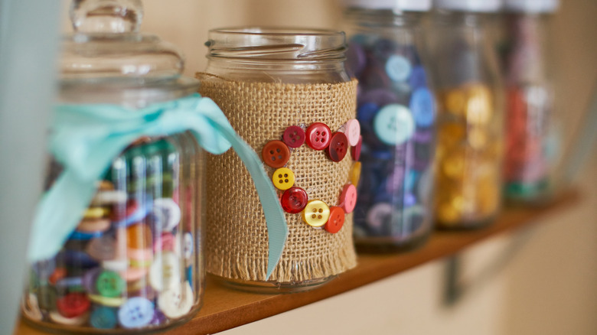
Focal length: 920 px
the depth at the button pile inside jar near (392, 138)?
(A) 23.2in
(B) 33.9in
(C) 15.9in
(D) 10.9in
A
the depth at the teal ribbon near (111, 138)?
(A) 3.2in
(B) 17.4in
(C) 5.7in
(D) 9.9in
B
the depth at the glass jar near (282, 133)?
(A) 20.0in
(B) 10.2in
A
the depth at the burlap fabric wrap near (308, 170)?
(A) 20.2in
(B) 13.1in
A
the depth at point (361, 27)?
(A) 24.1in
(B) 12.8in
A
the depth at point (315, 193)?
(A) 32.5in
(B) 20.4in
B
